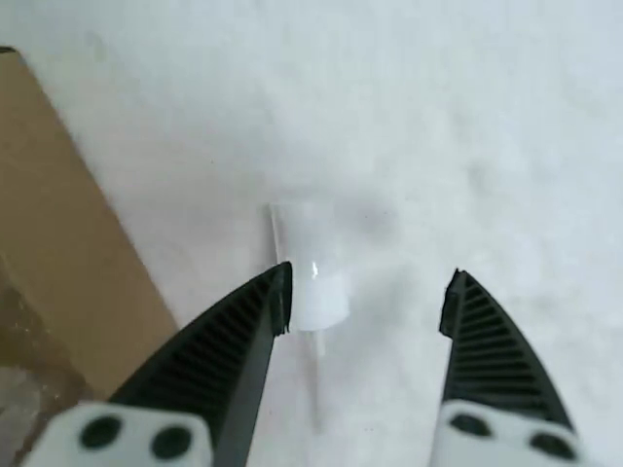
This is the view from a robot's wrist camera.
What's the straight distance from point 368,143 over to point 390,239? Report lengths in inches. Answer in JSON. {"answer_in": 1.3}
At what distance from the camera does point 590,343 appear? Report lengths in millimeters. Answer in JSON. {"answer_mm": 153}
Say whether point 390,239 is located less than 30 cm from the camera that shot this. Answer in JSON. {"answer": true}
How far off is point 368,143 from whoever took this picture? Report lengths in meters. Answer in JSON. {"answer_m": 0.127}
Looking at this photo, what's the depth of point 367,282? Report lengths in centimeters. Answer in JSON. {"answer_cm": 14.8}
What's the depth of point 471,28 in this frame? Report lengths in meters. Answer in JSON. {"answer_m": 0.112}
